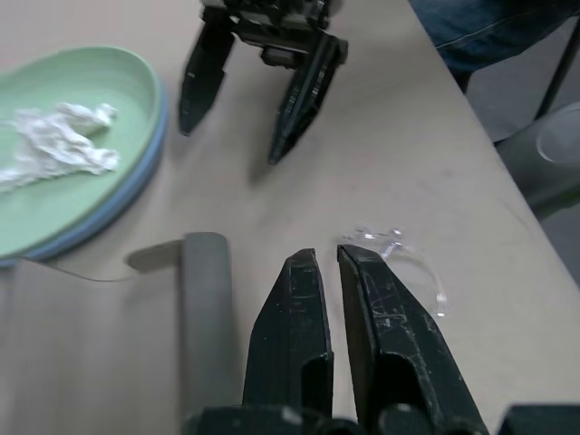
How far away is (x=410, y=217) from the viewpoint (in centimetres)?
20.0

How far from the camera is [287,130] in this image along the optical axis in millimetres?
185

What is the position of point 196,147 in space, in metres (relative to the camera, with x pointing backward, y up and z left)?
(-0.249, 0.051, 0.066)

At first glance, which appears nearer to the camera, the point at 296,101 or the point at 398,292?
the point at 398,292

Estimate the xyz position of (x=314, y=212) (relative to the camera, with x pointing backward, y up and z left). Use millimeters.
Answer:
(-209, 4, -14)

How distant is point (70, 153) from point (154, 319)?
0.158 meters

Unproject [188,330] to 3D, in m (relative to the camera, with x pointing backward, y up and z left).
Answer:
(-0.175, -0.054, 0.050)

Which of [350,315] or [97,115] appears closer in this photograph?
[350,315]

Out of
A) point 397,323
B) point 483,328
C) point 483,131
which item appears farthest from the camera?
point 483,131

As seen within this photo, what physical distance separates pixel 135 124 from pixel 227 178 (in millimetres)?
94

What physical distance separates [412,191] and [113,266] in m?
0.184

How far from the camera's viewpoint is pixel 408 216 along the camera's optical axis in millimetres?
201

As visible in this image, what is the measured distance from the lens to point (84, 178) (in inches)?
10.05

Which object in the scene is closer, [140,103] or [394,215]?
[394,215]

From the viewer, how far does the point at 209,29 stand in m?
0.218

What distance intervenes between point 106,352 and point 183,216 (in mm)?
87

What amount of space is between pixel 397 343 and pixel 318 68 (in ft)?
0.522

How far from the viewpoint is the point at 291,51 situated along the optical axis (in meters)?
0.215

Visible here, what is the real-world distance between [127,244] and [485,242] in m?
0.205

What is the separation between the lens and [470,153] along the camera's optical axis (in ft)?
0.694

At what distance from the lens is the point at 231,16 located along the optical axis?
21.9 cm

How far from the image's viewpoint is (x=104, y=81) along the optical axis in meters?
0.294

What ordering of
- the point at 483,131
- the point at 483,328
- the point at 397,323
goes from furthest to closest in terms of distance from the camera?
the point at 483,131 → the point at 483,328 → the point at 397,323
